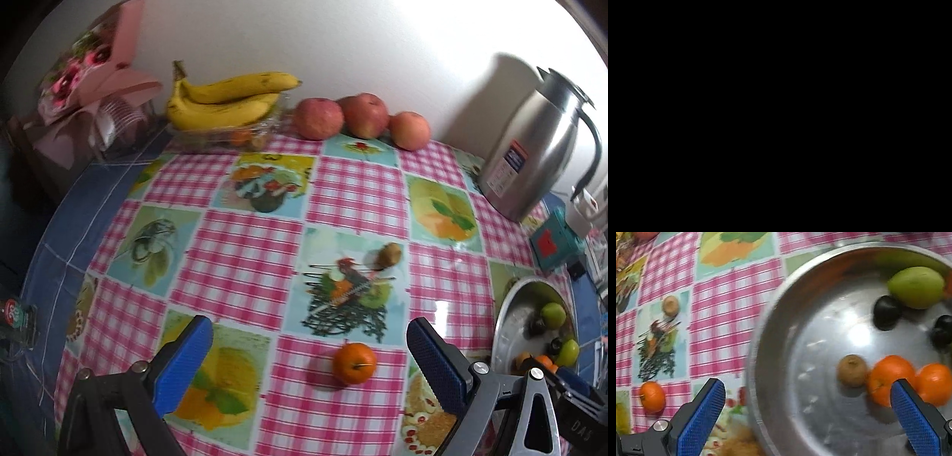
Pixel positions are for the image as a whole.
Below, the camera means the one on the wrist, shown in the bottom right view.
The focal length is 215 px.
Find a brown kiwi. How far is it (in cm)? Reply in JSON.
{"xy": [852, 370], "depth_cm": 16.5}
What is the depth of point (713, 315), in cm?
23.7
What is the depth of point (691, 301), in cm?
25.3
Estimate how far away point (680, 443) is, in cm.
6.2
